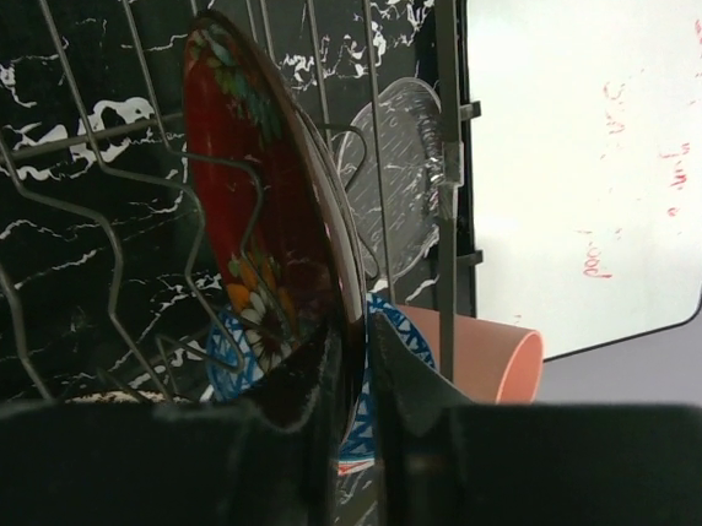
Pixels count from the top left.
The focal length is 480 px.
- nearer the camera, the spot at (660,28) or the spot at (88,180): the spot at (88,180)
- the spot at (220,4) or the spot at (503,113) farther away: the spot at (503,113)
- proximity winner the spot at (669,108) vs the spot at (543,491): the spot at (543,491)
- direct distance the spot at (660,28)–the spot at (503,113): 0.158 m
